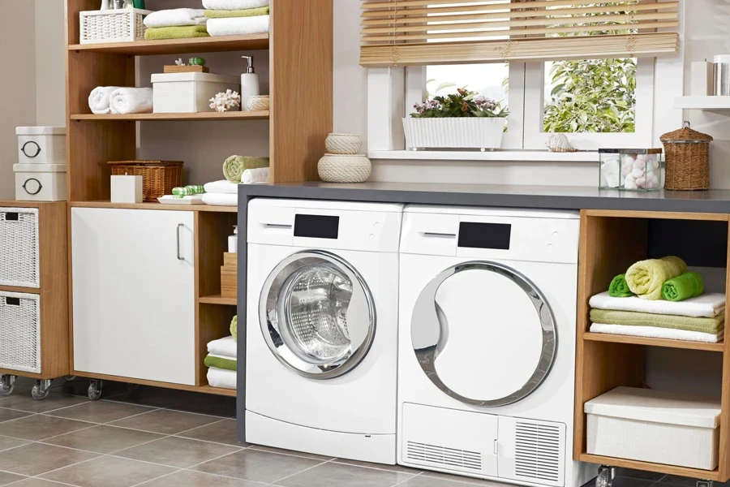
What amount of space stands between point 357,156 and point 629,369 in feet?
4.11

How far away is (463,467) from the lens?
2902mm

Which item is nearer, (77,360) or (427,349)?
(427,349)

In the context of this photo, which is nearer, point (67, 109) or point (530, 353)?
point (530, 353)

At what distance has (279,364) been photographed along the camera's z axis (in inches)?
125

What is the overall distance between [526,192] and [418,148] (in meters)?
0.95

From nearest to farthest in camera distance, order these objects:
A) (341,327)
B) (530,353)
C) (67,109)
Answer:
(530,353)
(341,327)
(67,109)

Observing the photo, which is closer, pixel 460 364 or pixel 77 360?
pixel 460 364

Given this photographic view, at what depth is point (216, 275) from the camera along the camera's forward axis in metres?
3.67

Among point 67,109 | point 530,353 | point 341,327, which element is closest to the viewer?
point 530,353

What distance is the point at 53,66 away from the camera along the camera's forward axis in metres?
4.45

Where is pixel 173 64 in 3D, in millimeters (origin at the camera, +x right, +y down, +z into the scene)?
(-844, -787, 4117)

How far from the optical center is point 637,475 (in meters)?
3.02

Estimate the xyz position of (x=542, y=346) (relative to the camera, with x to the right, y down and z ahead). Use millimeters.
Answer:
(517, 299, 2729)

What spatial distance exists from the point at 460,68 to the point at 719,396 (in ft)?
5.21

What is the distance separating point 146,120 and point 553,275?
7.16 ft

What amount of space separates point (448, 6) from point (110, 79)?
1.54 meters

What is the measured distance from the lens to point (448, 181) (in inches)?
141

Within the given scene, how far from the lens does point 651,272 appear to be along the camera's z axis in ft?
8.66

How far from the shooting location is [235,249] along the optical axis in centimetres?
355

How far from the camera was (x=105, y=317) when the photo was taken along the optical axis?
3.75 metres

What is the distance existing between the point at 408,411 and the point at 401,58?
1.38 m

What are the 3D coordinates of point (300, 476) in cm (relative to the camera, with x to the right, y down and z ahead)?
(-20, 73, 292)
